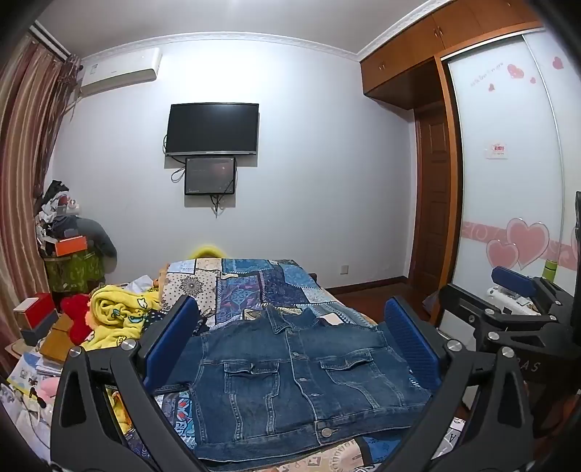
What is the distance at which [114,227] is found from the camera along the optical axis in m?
1.447

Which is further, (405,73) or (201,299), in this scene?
(405,73)

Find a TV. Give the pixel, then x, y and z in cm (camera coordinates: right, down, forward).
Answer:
[212,129], at (-60.5, -80.6, 151.9)

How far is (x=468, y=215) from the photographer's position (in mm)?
1027

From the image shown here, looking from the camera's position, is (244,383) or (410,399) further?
(244,383)

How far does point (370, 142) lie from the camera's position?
6.565ft

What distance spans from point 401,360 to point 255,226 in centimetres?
154.0

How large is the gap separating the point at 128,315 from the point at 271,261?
2.601 feet

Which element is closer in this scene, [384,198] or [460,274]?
[460,274]

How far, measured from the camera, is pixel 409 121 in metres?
2.106

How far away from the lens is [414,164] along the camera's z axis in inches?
84.55

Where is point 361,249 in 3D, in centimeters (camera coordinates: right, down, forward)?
(71.0, 15.8, 217.3)

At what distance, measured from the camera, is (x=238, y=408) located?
296 millimetres

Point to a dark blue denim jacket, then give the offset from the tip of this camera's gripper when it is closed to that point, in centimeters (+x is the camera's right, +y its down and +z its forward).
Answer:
(290, 378), offset (-0.1, 28.5, 28.8)

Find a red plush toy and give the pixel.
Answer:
(76, 316)

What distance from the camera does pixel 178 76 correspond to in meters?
1.382

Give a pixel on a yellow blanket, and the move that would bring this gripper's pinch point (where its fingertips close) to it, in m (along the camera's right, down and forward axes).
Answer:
(120,312), offset (-0.559, 0.223, 0.407)

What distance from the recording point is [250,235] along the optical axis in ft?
5.997

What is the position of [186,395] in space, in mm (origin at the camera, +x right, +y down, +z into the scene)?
(-240, 373, 371)

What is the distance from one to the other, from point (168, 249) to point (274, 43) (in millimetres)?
2135

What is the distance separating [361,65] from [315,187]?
1.511 metres

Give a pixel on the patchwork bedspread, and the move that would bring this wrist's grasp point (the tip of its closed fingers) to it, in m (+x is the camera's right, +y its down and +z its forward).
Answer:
(261, 283), offset (-0.122, 0.177, 0.788)
